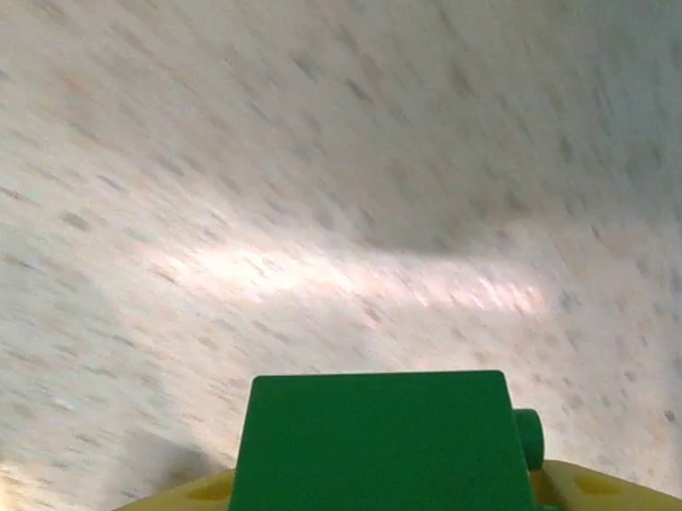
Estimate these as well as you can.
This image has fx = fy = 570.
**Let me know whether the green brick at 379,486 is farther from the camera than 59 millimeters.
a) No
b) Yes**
b) Yes

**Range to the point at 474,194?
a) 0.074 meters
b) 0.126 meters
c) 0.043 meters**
b) 0.126 meters

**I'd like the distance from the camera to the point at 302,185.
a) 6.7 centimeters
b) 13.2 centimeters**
b) 13.2 centimeters

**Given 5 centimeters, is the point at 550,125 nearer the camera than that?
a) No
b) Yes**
a) No

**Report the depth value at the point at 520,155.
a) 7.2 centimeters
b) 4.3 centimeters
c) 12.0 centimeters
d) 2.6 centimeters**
c) 12.0 centimeters

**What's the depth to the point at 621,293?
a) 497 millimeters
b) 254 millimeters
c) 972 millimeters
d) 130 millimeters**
d) 130 millimeters

